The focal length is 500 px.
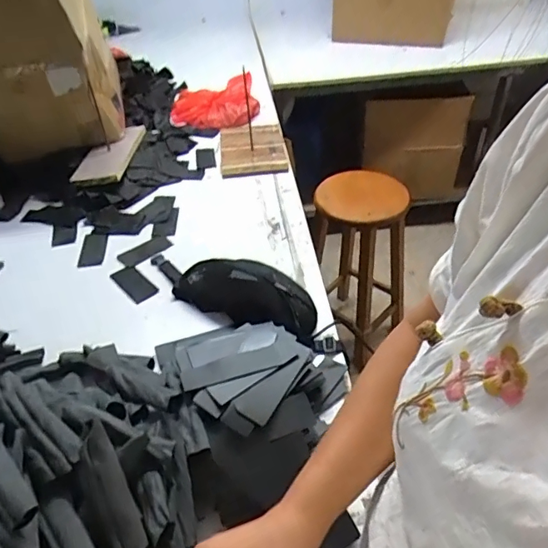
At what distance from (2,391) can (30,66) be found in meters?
0.821

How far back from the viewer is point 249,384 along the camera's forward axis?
2.393 ft

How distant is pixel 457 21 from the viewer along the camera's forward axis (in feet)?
6.408

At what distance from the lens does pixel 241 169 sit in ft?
4.475

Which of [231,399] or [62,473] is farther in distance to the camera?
[231,399]

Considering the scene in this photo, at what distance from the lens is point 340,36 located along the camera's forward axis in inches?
80.63

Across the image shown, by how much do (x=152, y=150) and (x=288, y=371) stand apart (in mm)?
937

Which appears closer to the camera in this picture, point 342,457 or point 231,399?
point 342,457

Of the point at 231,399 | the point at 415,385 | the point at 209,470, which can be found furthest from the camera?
the point at 231,399

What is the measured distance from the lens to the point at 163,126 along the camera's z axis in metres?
1.565

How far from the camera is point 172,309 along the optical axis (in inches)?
39.93

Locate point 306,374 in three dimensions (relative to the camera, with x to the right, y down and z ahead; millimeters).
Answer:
(51, 155, 766)

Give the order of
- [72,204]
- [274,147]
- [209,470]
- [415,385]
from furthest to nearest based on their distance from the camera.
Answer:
[274,147], [72,204], [209,470], [415,385]

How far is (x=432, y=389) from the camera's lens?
0.279 meters

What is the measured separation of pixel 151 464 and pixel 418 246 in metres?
1.742

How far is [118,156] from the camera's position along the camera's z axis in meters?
1.352

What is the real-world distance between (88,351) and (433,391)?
714mm

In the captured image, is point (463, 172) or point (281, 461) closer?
point (281, 461)

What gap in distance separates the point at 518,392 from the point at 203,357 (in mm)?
589

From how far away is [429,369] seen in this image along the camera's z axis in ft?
0.949

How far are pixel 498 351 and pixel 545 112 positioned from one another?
14.4cm

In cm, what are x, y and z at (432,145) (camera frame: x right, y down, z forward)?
(67.3, -54.6, 210.3)

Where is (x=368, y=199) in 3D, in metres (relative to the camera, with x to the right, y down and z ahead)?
(0.313, -0.247, 1.641)
